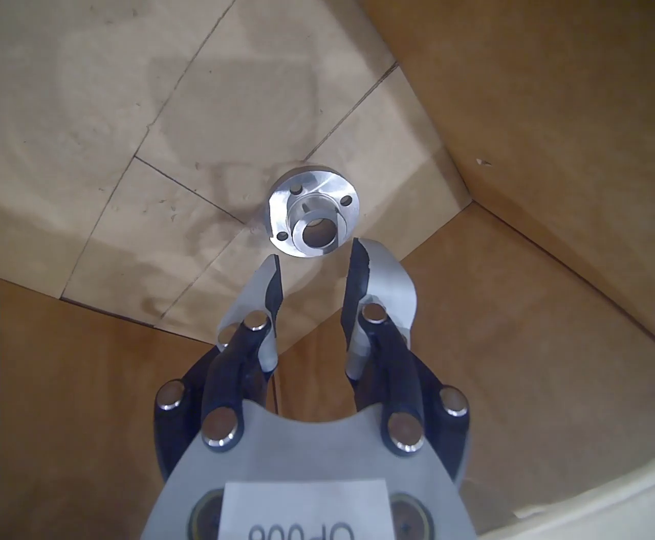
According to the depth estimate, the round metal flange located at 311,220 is 0.134 meters from the camera.
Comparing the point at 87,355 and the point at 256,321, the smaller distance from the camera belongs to the point at 256,321.
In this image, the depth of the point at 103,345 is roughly 0.147 meters.
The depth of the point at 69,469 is 0.101 meters.
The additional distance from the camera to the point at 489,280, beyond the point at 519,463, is 0.043 meters.
